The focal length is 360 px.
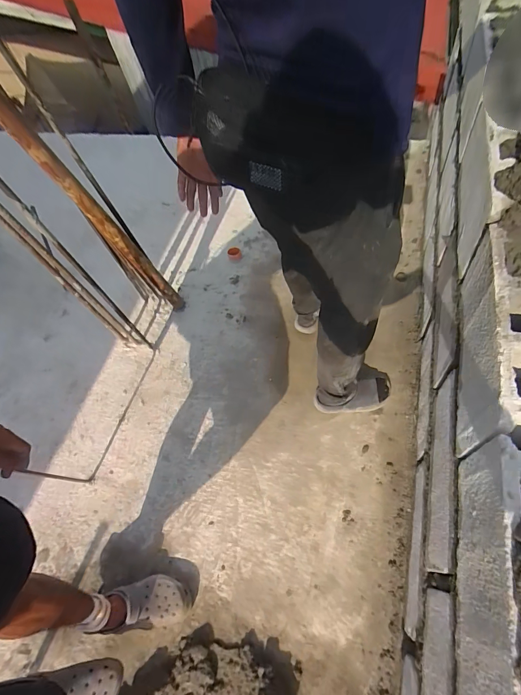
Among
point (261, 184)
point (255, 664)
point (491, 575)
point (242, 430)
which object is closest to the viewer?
point (491, 575)

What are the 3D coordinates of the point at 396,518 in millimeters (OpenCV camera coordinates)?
(381, 481, 944)

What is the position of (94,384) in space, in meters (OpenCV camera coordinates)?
(-0.584, 0.144, 1.345)

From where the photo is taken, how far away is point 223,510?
3.461 ft

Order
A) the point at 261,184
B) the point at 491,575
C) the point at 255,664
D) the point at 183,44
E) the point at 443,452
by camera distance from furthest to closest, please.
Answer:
the point at 255,664 > the point at 443,452 > the point at 183,44 > the point at 261,184 > the point at 491,575

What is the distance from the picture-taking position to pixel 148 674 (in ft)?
2.868

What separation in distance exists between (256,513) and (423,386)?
61.1cm

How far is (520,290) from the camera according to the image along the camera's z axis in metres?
0.564

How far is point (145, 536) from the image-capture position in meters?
1.056

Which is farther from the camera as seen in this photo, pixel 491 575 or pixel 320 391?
pixel 320 391

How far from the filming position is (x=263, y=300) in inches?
57.13

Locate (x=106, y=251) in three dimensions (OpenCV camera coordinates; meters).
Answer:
(-0.534, -0.327, 1.370)

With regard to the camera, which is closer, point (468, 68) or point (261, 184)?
point (261, 184)

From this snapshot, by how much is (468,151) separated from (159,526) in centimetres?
132.0

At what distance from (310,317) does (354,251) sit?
60.4cm

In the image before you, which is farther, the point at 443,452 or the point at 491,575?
the point at 443,452

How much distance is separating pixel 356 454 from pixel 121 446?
2.466 feet

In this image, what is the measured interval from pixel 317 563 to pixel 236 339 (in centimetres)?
78.0

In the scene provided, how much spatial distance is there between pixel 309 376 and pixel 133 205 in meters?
1.216

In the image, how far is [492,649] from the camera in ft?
1.245

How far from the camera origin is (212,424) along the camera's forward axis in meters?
1.200

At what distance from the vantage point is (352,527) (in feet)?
3.146

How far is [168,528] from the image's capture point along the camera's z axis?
1.056 meters
